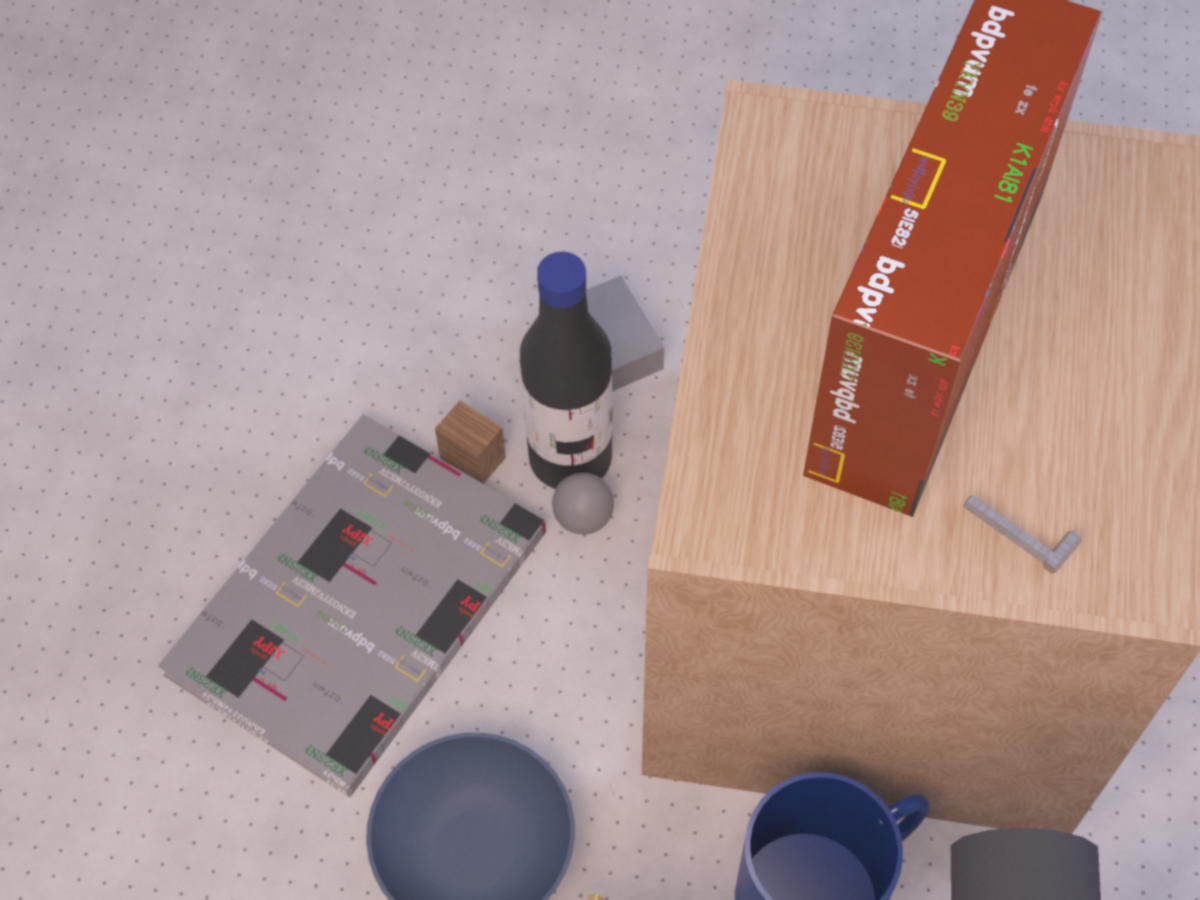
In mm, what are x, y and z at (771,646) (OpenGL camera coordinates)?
(92, -105, -1010)

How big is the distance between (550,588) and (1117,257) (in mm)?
455

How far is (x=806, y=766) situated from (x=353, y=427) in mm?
406

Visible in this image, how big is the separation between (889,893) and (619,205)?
595mm

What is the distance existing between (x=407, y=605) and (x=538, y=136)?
41.6 cm

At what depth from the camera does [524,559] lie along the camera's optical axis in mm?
1299

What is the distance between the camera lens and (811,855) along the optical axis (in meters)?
1.197

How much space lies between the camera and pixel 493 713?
1.249 metres

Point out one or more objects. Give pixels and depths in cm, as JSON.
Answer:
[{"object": "hex key", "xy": [1024, 539], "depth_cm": 94.6}, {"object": "bottle", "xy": [566, 377], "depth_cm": 119.8}]

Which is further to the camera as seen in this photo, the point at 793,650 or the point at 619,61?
the point at 619,61

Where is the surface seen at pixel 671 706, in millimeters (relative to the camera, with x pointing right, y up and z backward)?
(42, -151, -1111)

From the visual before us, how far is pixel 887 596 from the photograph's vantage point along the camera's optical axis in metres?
0.940

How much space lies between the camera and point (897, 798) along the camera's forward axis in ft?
3.899

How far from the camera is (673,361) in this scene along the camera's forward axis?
137.8cm

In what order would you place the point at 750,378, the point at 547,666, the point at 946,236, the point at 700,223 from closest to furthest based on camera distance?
the point at 946,236, the point at 750,378, the point at 547,666, the point at 700,223

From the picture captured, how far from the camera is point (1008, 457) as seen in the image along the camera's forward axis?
97.7 centimetres

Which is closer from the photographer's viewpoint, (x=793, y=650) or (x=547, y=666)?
(x=793, y=650)

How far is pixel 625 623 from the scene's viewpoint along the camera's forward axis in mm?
1279
